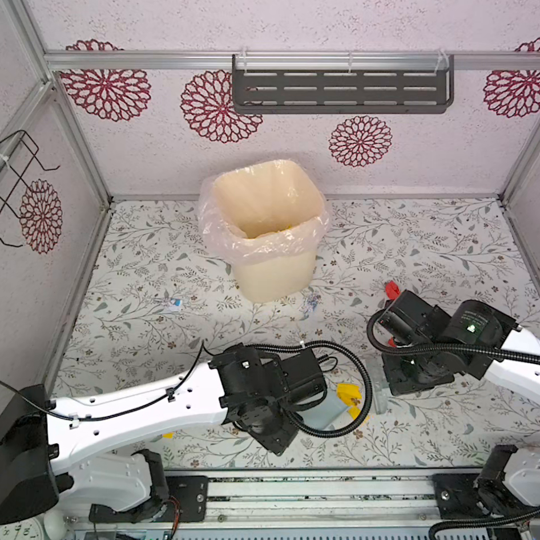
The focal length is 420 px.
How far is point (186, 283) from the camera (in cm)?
105.3
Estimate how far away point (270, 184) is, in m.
0.97
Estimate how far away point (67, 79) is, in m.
0.98
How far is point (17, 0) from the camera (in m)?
0.83
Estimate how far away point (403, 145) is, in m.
1.16
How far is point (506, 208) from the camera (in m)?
1.28
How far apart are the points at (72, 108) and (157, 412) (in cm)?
86.2
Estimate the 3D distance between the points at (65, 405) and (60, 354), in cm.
59.2
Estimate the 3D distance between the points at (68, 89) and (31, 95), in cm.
10.5
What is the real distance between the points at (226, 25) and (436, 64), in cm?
46.5
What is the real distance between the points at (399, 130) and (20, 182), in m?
0.88
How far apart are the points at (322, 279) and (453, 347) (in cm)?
57.2
